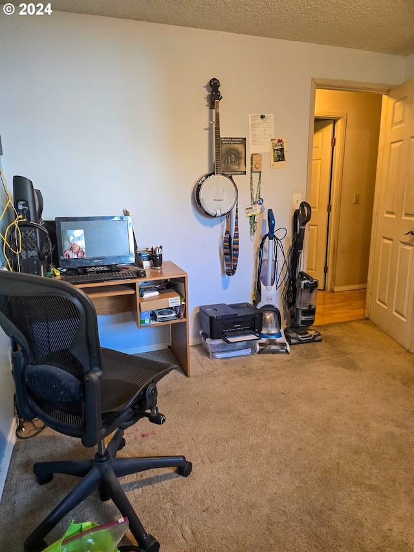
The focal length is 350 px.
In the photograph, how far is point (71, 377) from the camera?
1.12 meters

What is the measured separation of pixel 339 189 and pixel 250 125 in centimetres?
182

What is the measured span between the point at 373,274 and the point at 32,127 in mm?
3065

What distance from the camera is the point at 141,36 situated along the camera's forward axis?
2.38 metres

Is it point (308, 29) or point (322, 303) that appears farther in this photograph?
point (322, 303)

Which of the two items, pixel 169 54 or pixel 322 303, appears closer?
pixel 169 54

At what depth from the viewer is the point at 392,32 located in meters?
2.56

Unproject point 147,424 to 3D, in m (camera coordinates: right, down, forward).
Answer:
(-0.33, 0.83, 1.93)

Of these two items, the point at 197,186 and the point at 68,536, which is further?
the point at 197,186

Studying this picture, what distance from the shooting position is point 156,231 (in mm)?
2684

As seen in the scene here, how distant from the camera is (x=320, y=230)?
14.2ft

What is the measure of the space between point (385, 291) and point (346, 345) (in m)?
0.64

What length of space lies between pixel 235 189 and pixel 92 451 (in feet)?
6.62

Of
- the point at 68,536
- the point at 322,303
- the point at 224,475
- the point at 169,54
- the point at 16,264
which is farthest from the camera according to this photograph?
the point at 322,303

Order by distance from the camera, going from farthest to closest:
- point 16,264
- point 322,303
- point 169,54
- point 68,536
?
point 322,303, point 169,54, point 16,264, point 68,536

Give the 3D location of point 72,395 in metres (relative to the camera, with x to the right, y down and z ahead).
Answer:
(-0.43, 0.38, 1.12)

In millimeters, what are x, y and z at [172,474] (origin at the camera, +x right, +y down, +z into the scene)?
(-158, 906, 1582)

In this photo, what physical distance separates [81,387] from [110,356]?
41 centimetres

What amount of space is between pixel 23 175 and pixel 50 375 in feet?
5.57

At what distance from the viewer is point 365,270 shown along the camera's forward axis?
174 inches

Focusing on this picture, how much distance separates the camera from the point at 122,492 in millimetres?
1292

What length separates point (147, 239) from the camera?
268 cm

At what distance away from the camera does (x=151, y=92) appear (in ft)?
8.13
